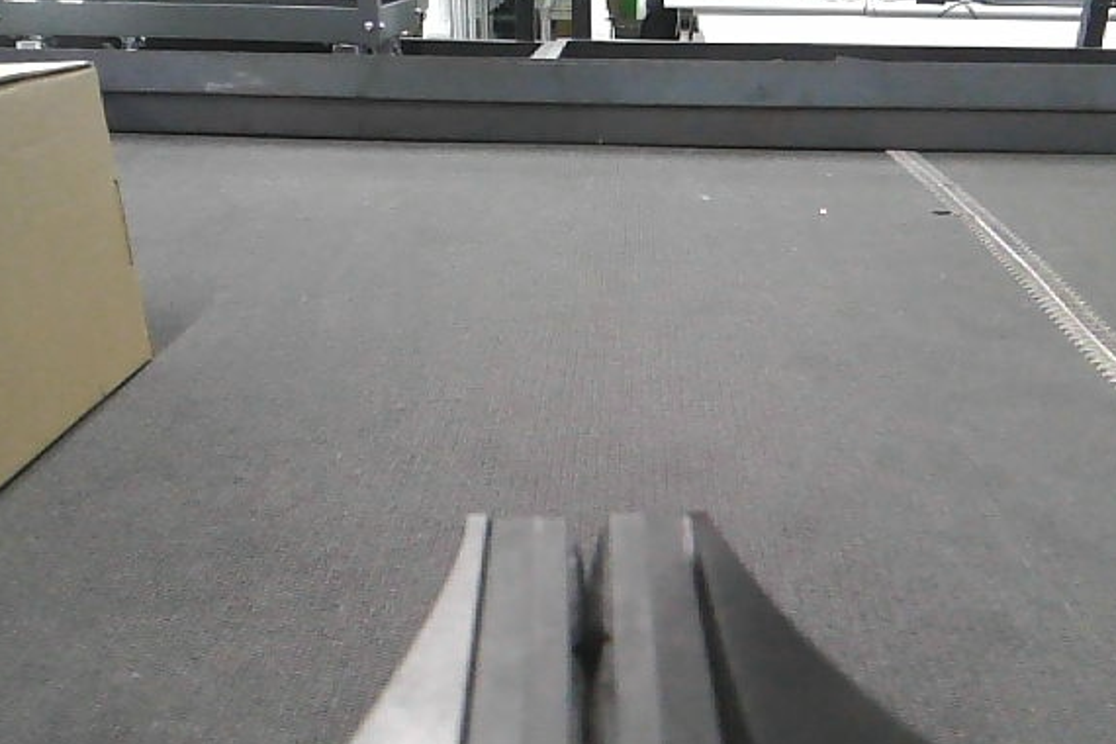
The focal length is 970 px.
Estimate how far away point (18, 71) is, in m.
0.428
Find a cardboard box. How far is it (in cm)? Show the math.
Location: (49, 327)
Endpoints: (50, 63), (50, 443)
Span in the image = 443 − 63 = 380 px
Actual span ≈ 17.3 cm
Distance = focal length × actual span / span in the image = 970 × 17.3 / 380 = 44.2 cm
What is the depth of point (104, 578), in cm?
35.7
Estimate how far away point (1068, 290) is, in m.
0.618
